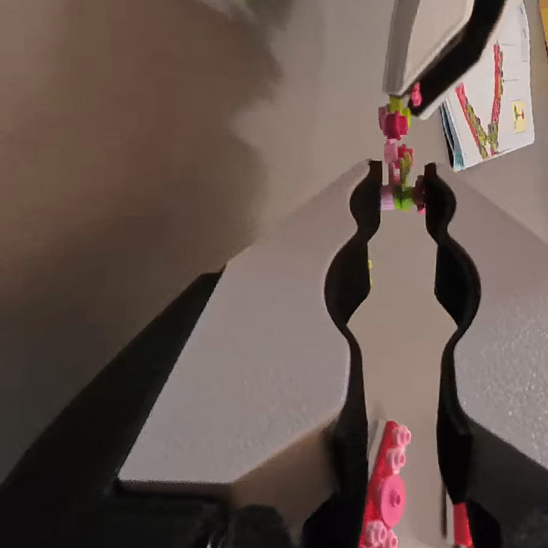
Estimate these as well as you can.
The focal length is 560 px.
### which is deeper the point at (535, 461) or the point at (24, 382)
the point at (24, 382)

### Camera-to-point at (166, 392) range?
3.2 in

### How far is the point at (125, 282) from where the picture was taken?
5.4 in

### At what distance from the camera does the point at (109, 423) appear?
3.2 in

### Checking: how far is the point at (38, 456) from my camera right now?
3.1 in

### Depth of the point at (502, 412) from the viewer?
2.7 in

### Between the point at (109, 423) and the point at (502, 412), how far is it?
2.0 in

